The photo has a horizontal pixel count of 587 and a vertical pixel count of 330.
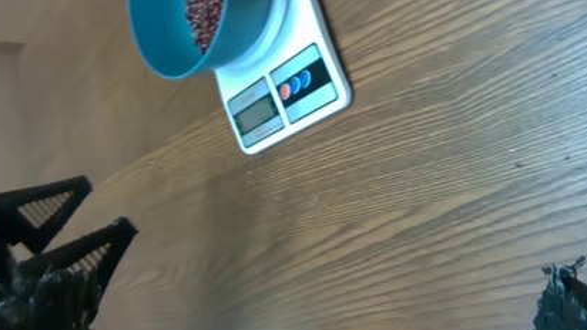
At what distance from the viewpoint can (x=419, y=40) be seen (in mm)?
354

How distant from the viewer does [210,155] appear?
22.37 inches

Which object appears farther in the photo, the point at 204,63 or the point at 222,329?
the point at 222,329

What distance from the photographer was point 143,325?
735 millimetres

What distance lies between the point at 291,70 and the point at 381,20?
0.316 ft

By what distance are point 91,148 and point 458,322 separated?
2.191 feet

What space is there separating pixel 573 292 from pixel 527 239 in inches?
10.16

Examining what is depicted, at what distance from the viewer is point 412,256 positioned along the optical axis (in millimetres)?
383

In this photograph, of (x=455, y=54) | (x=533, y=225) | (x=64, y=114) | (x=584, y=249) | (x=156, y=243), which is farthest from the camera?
(x=64, y=114)

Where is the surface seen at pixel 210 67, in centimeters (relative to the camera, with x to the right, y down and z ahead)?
(-7.3, -8.6, 40.6)

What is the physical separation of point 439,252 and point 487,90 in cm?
13.3

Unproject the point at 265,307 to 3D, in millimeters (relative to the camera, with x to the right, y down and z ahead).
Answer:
(-29, 156, 524)

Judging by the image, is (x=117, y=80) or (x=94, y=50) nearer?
(x=117, y=80)

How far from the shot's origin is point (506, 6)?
0.998ft

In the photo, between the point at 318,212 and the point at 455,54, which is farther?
the point at 318,212

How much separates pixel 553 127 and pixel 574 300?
24.7 centimetres

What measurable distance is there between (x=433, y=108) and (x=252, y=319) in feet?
1.077

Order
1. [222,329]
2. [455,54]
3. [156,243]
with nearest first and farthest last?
[455,54]
[222,329]
[156,243]

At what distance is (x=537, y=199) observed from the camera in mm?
307

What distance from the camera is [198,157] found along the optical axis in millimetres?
583

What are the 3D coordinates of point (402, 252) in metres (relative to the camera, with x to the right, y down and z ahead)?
(0.092, 0.073, 0.390)

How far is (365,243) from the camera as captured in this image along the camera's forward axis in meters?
0.417

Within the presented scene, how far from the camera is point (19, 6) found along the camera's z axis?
0.868 metres
